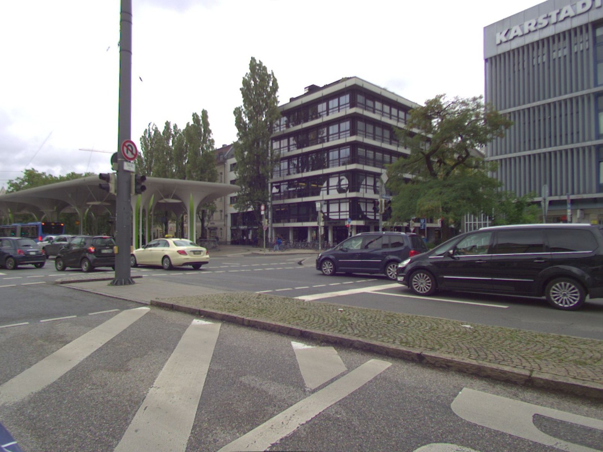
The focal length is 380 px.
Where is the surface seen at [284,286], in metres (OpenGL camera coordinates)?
(-0.52, -1.75, -11.14)

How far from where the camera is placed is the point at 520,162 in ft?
114

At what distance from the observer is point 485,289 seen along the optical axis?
8.70m

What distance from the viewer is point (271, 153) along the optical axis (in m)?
54.5

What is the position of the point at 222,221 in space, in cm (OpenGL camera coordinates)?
(-1571, 83, -7375)

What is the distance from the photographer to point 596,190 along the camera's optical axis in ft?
99.7

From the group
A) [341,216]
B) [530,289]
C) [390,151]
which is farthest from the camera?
[390,151]

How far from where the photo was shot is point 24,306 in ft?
24.3

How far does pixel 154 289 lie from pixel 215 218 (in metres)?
67.6

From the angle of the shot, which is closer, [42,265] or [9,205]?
[42,265]

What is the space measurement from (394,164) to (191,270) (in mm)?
13402

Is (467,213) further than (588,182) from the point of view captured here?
No

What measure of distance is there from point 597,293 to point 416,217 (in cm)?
1305

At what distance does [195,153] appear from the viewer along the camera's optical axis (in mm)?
68874

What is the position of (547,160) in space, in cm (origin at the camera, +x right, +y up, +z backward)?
(2035, 532, -3265)

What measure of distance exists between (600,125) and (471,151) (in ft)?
53.1

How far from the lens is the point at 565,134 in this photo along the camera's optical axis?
32.1 meters

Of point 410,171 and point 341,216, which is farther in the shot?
point 341,216

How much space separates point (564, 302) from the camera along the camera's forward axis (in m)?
8.85

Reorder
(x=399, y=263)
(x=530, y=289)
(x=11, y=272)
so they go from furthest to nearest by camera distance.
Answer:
(x=11, y=272) → (x=399, y=263) → (x=530, y=289)

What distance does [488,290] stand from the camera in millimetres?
8660

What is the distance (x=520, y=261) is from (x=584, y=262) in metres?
1.06

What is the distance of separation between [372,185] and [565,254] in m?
45.8
